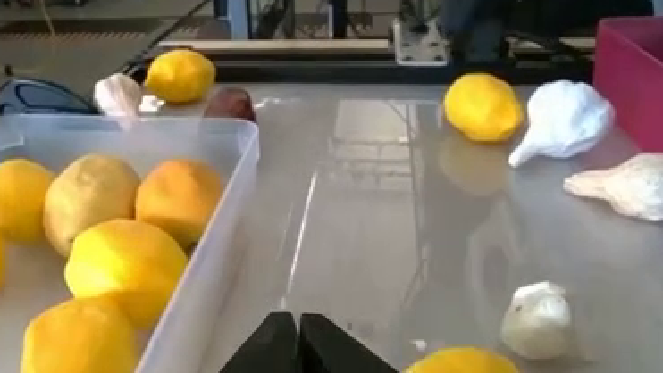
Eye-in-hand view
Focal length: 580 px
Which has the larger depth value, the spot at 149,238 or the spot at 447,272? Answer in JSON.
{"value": "spot at 447,272"}

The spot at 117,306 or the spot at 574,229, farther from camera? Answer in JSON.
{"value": "spot at 574,229"}

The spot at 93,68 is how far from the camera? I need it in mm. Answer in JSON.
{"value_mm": 3411}

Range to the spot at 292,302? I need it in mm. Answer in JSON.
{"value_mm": 306}

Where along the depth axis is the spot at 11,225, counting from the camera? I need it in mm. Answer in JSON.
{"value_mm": 325}

